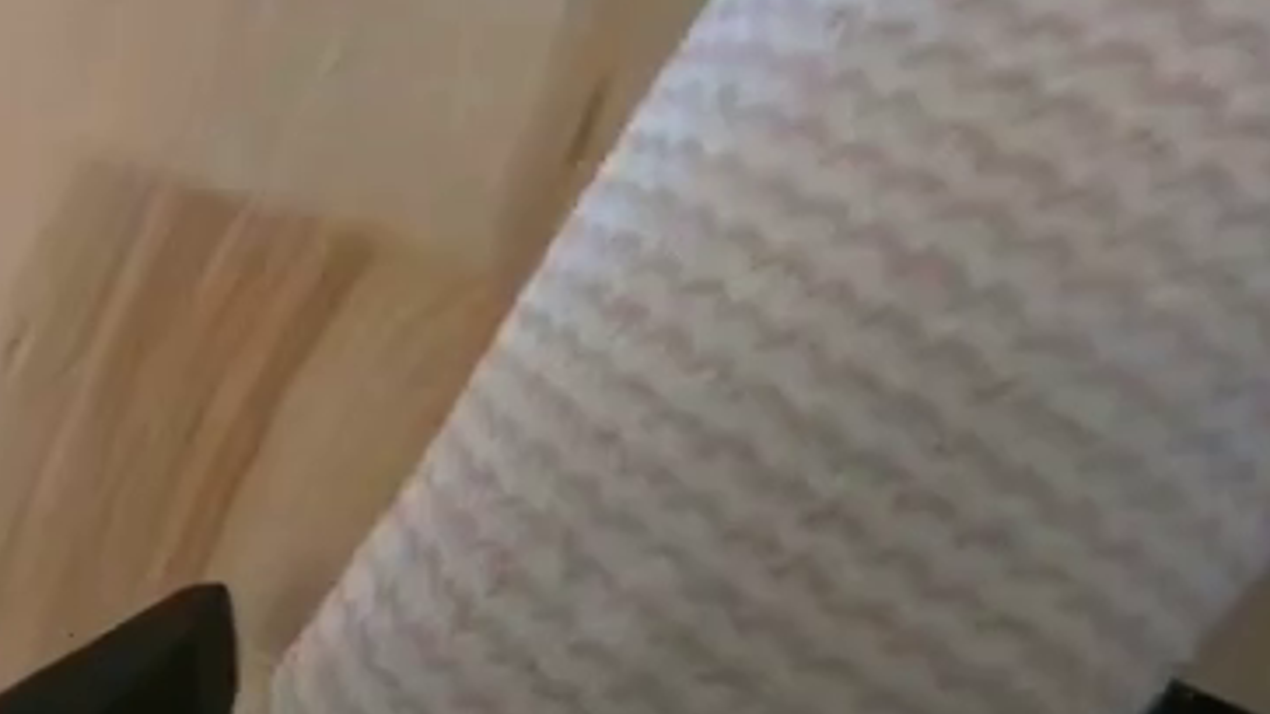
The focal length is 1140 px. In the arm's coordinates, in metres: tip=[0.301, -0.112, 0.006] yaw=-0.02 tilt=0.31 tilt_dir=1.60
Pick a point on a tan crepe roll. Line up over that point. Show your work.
Tan crepe roll: at (816, 463)
Spot straight below the gripper: (579, 638)
Gap right in the image ~ 0.011 m
Gap up in the image ~ 0.020 m
Image right, in the arm's axes = (cos(yaw), sin(yaw)) = (cos(-0.02), sin(-0.02)) = (1.000, -0.020)
Image up, in the arm's axes = (-sin(yaw), cos(yaw)) = (0.020, 1.000)
Move = gap right * image right + gap up * image up = 0.011 * (1.000, -0.020) + 0.020 * (0.020, 1.000) = (0.011, 0.020) m
Goal = tip + move = (0.301, -0.112) + (0.011, 0.020) = (0.312, -0.092) m
Length of the move = sqrt(0.011**2 + 0.020**2) = 0.023 m
Lined up already (within 0.02 m)? 0.023 >= 0.02, so no
